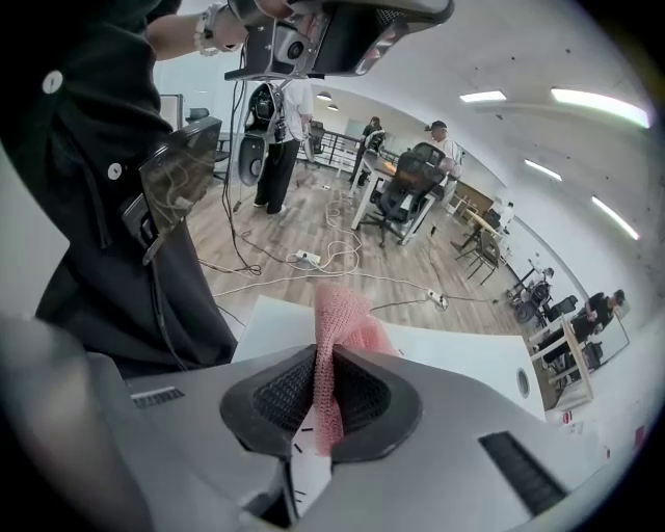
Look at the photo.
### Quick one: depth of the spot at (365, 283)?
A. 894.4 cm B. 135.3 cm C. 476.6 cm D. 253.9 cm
B

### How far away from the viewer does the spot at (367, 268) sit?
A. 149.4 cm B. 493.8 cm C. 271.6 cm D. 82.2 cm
A

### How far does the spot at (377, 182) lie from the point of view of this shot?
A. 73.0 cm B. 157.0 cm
B

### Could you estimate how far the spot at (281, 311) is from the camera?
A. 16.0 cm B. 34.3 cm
A

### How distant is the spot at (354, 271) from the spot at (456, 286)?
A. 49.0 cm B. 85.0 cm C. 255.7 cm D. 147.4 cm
D

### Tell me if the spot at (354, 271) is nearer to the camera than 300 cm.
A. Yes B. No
A

